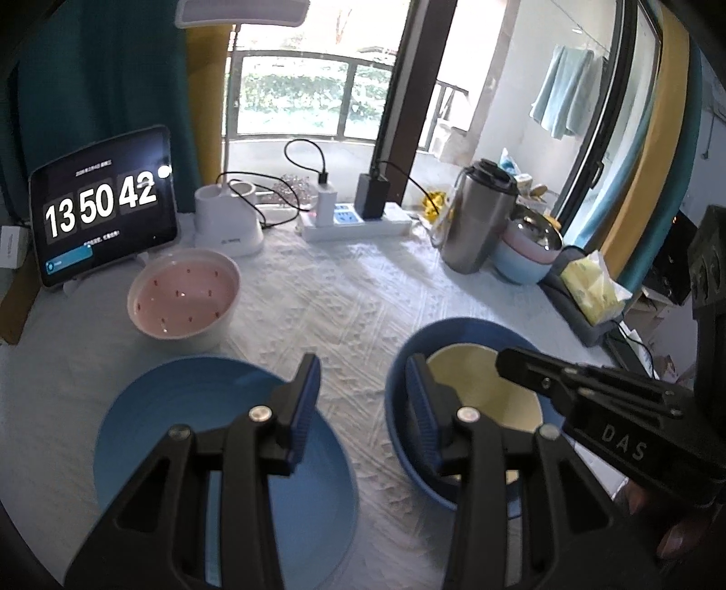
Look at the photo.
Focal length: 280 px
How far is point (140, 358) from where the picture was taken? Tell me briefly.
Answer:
205 mm from the camera.
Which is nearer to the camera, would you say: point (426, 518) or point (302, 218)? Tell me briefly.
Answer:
point (426, 518)
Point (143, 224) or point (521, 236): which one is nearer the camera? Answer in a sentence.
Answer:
The nearer one is point (143, 224).
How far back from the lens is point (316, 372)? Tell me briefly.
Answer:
Estimated at 110 mm.
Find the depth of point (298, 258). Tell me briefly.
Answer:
Roughly 365 mm.
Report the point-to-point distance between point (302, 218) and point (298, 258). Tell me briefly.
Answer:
roughly 67 mm
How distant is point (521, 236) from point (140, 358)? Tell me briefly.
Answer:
Just about 492 mm.
